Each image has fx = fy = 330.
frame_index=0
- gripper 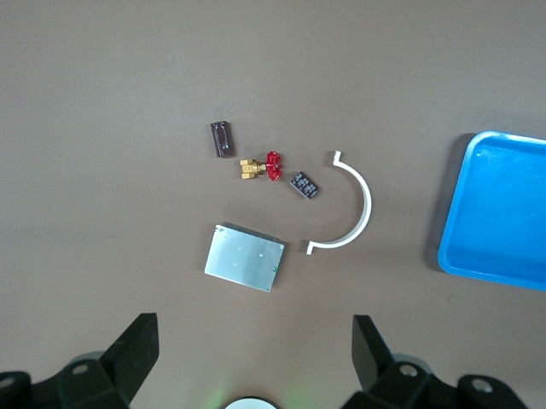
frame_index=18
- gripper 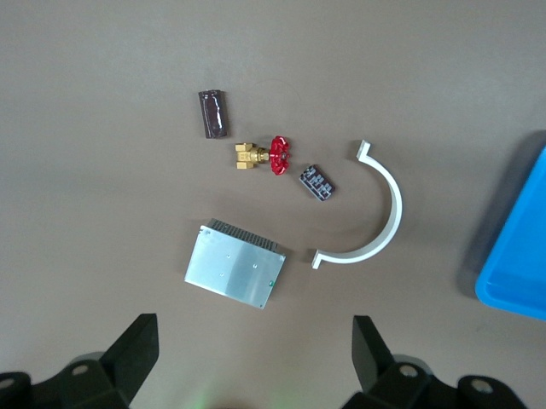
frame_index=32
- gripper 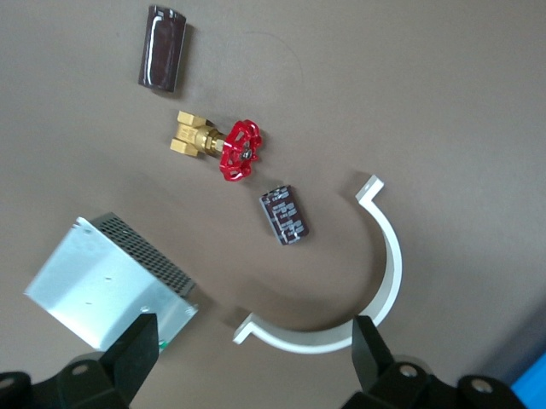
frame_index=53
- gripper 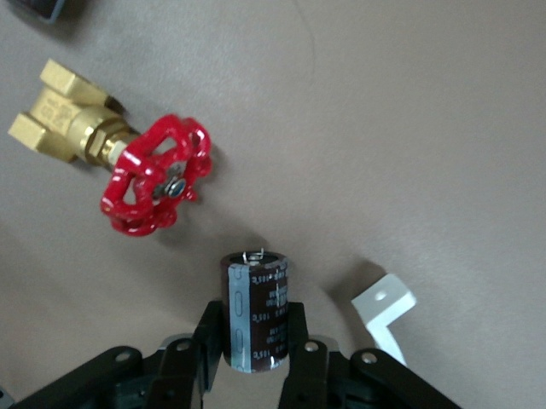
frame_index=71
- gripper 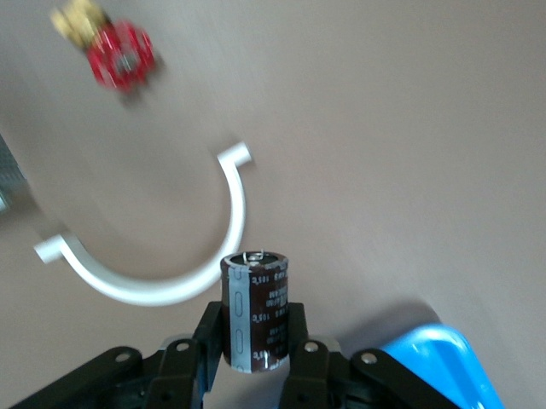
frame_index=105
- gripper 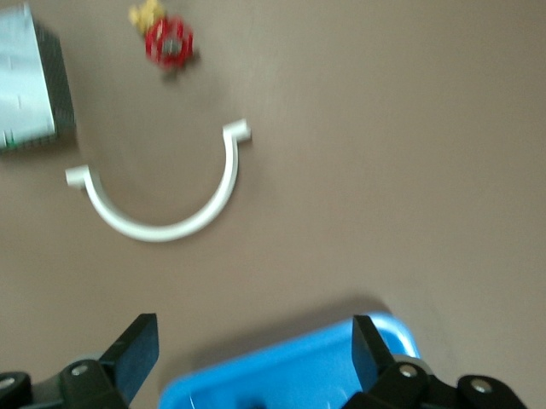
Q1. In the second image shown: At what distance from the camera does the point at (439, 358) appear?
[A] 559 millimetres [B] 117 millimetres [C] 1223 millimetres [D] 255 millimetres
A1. A

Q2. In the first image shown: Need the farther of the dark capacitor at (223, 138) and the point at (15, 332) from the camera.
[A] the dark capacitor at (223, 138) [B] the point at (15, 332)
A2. B

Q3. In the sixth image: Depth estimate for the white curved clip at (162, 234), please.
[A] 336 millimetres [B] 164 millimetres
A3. A

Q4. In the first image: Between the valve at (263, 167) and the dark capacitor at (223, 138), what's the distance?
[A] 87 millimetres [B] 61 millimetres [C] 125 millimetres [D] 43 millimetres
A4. A

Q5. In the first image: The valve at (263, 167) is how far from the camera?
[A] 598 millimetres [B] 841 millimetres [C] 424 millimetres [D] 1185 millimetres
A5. A

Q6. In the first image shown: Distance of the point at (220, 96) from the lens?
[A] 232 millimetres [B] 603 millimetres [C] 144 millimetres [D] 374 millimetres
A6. B

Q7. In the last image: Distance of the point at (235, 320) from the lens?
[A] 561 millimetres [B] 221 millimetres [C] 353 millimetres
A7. C

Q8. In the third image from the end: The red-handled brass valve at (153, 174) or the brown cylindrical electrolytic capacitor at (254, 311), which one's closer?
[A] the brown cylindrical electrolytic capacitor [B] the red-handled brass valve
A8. B

